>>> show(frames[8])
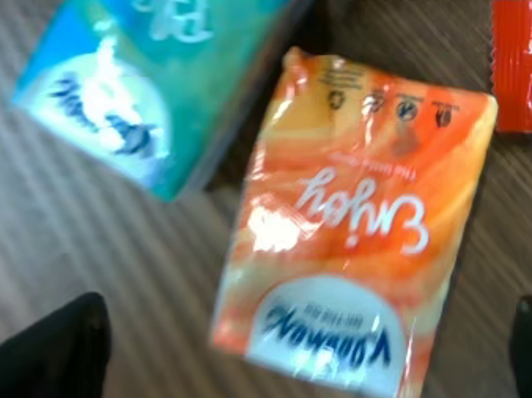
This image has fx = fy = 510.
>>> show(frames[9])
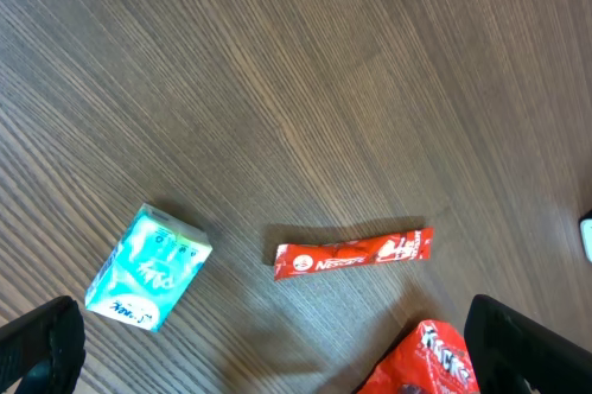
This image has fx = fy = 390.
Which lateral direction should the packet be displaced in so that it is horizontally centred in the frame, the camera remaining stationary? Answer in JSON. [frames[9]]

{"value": "right"}

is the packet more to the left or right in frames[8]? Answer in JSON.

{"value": "right"}

